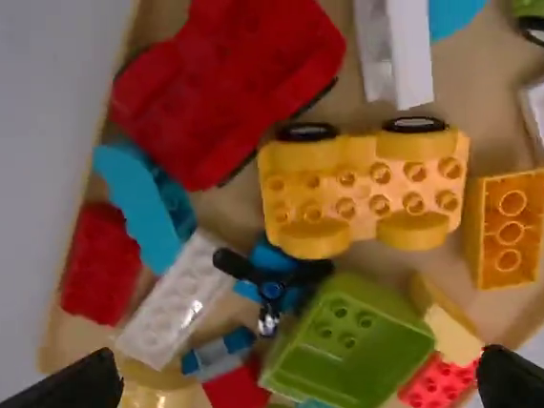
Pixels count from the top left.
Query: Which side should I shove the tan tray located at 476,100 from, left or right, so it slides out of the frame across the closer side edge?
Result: Left
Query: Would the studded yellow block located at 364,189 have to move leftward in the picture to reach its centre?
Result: Yes
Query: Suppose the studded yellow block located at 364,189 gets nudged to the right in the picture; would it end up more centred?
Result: No
